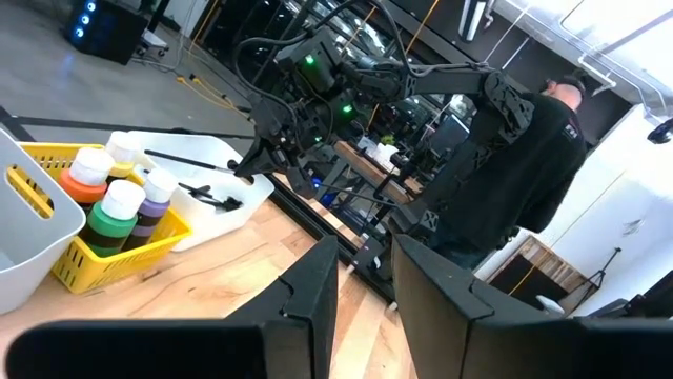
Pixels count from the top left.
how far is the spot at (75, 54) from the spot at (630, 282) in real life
Approx. 580.2 cm.
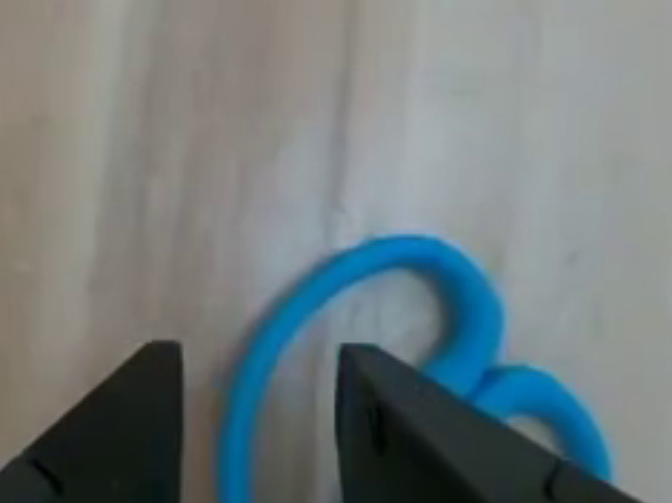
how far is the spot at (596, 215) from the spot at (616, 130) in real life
Approx. 1.4 cm.
